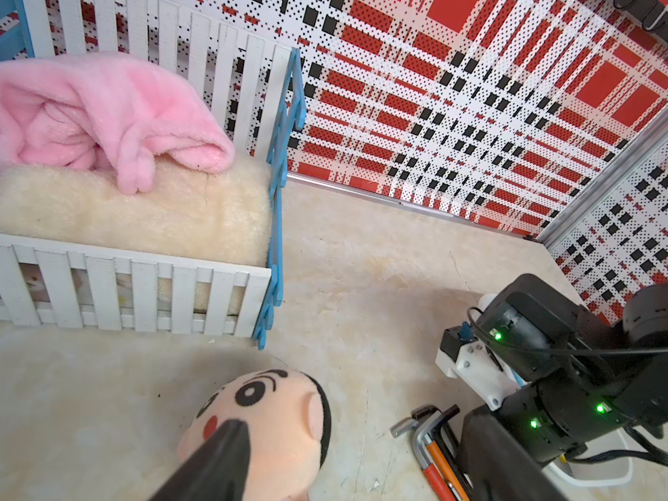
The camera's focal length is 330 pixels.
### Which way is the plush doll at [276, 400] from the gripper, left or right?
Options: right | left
left

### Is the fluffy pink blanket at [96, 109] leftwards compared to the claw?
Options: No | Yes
Yes

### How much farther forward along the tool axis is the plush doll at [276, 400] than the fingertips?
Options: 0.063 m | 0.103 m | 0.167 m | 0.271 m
0.103 m

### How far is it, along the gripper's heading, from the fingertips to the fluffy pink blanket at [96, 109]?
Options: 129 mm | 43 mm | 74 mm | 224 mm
224 mm

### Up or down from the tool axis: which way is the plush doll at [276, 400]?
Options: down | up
down

